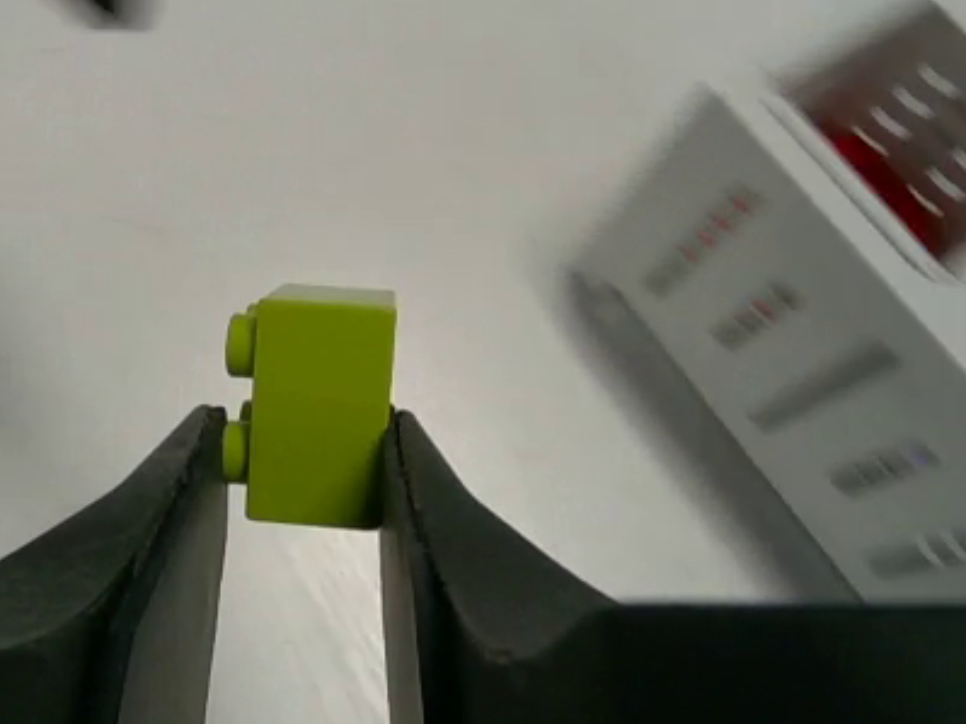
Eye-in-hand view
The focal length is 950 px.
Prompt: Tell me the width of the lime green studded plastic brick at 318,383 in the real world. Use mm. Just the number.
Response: 21

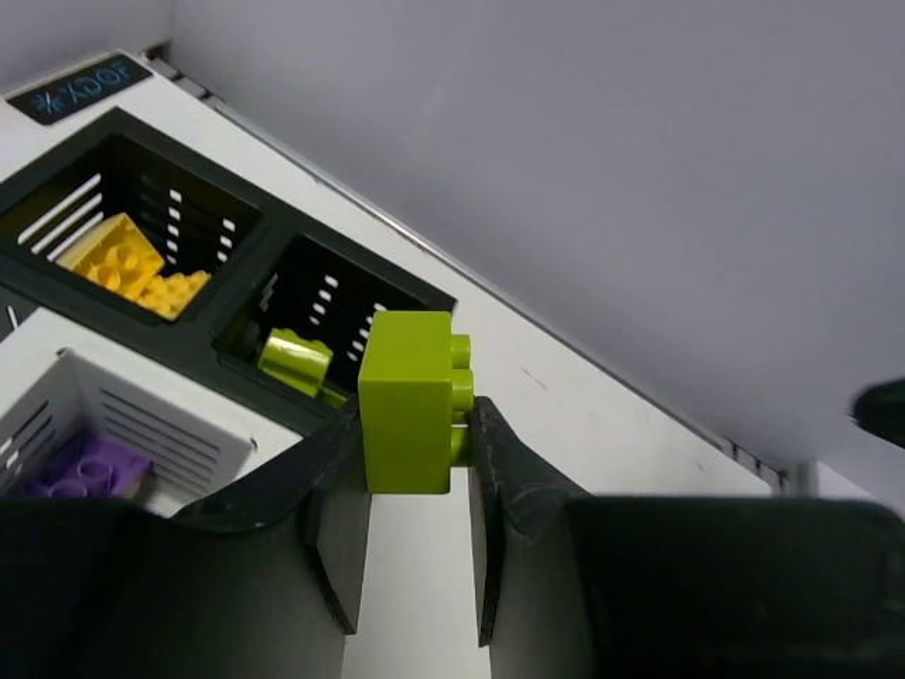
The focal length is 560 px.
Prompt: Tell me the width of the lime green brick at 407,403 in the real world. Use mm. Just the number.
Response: 25

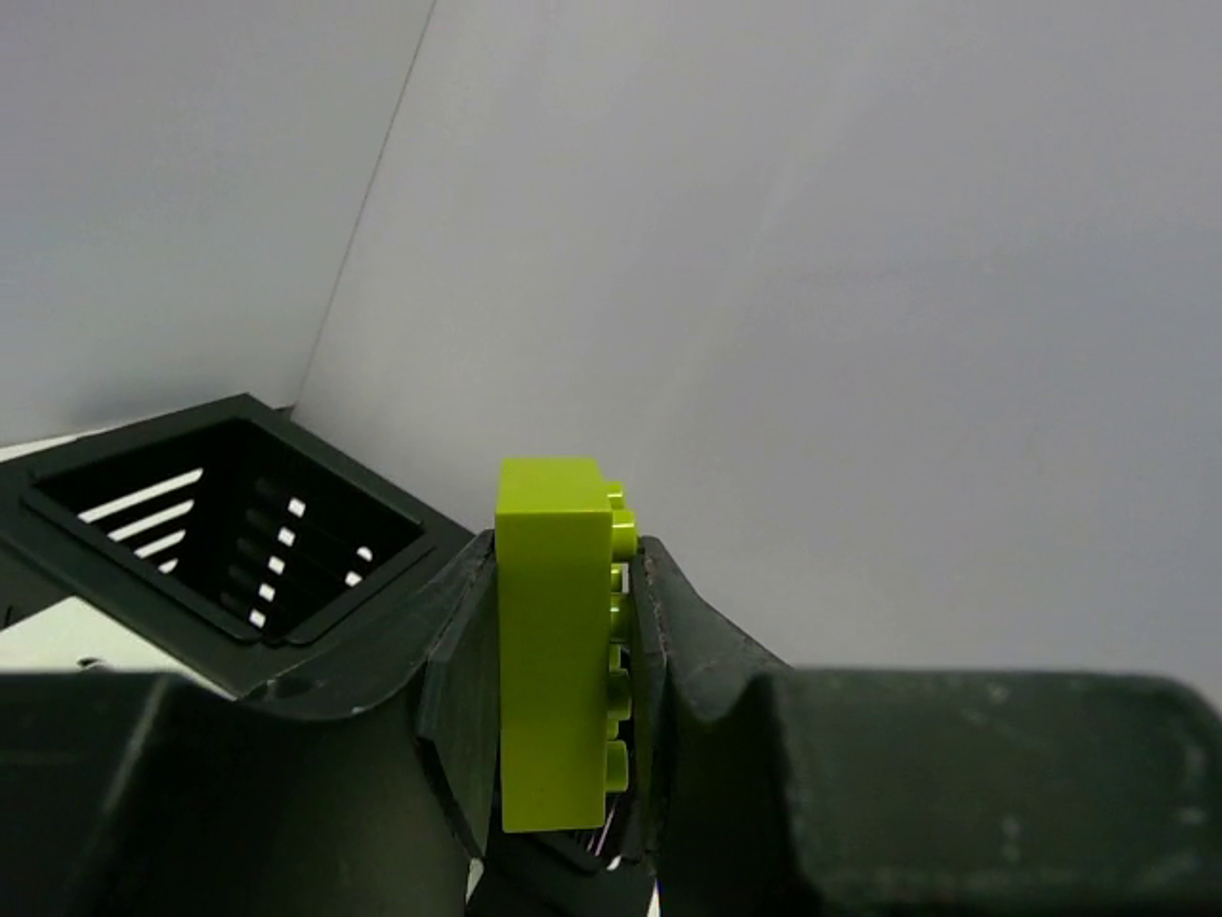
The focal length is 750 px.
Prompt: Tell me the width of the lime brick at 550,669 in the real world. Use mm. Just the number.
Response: 19

